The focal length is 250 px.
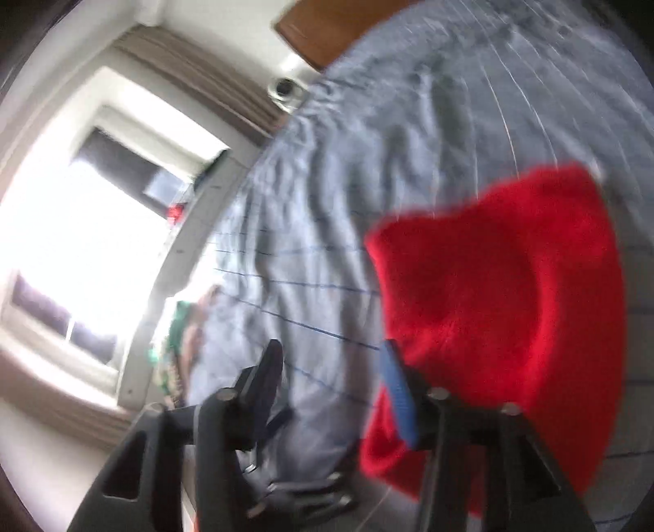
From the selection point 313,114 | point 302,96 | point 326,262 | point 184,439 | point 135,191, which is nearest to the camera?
point 184,439

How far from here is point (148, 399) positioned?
4.894 ft

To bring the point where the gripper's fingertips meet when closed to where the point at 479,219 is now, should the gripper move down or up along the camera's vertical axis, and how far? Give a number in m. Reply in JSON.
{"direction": "up", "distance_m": 0.091}

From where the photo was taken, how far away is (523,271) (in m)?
0.153

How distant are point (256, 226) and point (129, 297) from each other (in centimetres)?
220.2

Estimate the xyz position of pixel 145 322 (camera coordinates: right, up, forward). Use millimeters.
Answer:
(-1377, -300, 1489)

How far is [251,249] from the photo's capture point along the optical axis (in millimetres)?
494

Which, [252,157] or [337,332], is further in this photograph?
[252,157]

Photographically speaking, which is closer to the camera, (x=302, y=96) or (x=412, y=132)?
(x=412, y=132)

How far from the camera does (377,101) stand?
1.557 feet

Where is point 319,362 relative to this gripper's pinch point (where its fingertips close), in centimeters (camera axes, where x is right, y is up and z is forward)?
(-1.2, -4.9, 12.7)

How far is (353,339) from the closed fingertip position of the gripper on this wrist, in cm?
11.6

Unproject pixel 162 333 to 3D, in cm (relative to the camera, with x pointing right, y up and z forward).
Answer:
(-48.0, -14.8, 59.6)

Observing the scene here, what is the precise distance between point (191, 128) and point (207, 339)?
81.38 inches

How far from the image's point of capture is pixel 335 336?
0.851 ft

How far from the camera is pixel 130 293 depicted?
1.850 metres

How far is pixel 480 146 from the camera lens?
0.752ft

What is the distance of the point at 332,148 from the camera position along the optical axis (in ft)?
1.606

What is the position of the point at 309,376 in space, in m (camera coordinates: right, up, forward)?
(-0.022, -0.102, 0.257)

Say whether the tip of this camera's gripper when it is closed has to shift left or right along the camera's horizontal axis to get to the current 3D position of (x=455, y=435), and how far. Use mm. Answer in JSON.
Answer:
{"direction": "right", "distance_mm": 36}

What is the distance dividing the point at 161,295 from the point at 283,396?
1.747 m

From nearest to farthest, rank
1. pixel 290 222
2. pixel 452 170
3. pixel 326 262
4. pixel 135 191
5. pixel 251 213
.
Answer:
1. pixel 452 170
2. pixel 326 262
3. pixel 290 222
4. pixel 251 213
5. pixel 135 191

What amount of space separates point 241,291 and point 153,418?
41.6 cm

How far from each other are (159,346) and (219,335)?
325mm

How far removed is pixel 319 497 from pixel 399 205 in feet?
1.043

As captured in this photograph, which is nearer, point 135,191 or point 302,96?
point 302,96

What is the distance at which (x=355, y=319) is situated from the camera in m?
0.250
